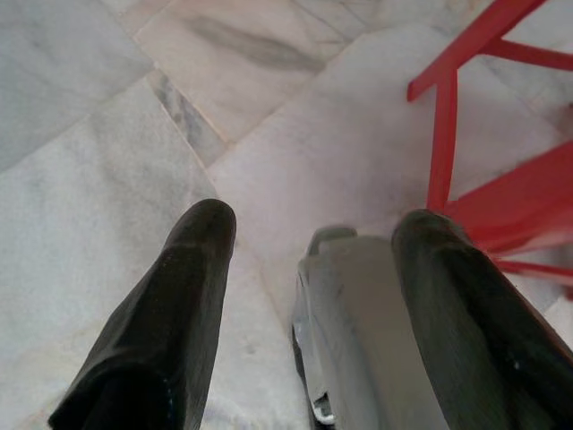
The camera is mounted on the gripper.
> So how far away from us is pixel (216, 402) in this picture? A rough figure will do.
~0.52 metres
> Give me the range from the camera to pixel (27, 382). A rough figure will do.
~0.52 metres
> Along the viewing direction, how far away is pixel (252, 154)? A rough figure will do.
~0.60 metres
> What's the z-distance of pixel (270, 337) from the camera? A rough figure will do.
~0.54 metres
